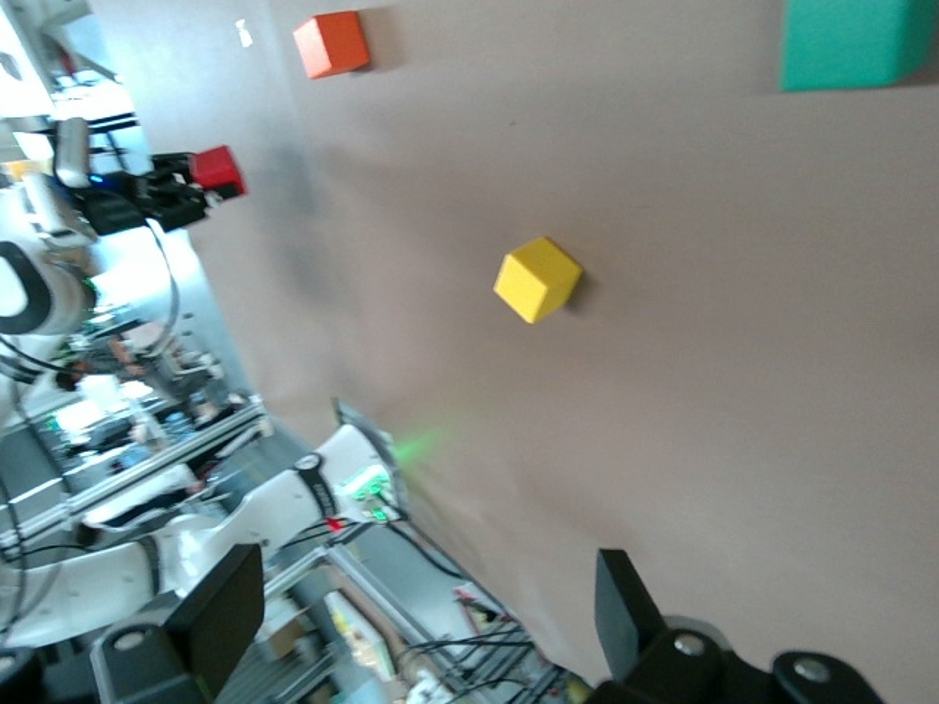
Operator: Tell which is farther away: the orange block at pixel (330, 40) or the yellow cube at pixel (536, 282).
Robot: The orange block
Operator: Tell me how wide the yellow cube at pixel (536, 282) is. Roughly is fine. Say it as you would aloud.
Robot: Seven centimetres
Operator: What's the red block at pixel (213, 167)'s width? Roughly is fine. Say it as you would aloud.
Robot: Six centimetres
Operator: how far the yellow cube at pixel (536, 282) from the orange block at pixel (330, 40)
Roughly is fine. Say it as you would aloud.
Robot: Thirty-three centimetres
